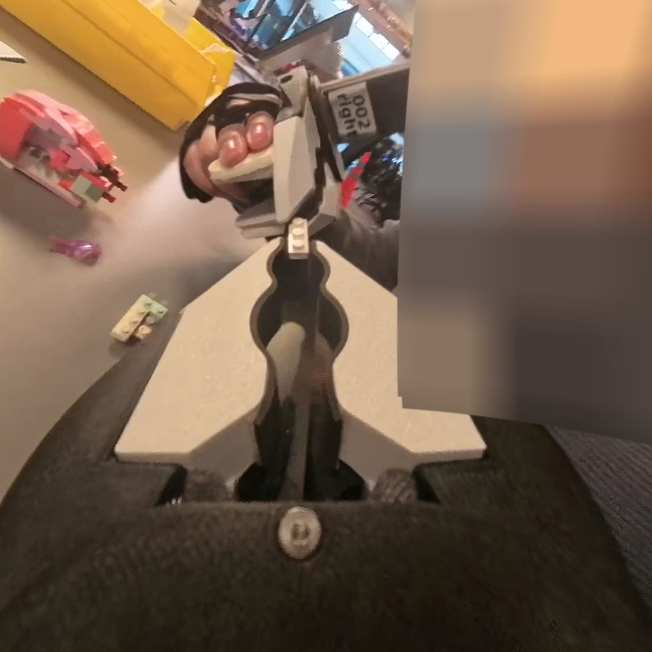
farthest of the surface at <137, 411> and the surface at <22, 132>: the surface at <22, 132>
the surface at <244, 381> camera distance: 7.8 cm
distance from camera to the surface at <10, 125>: 18.5 cm
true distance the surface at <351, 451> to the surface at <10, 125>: 25.3 cm
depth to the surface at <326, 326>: 11.1 cm
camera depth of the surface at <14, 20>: 34.7 cm
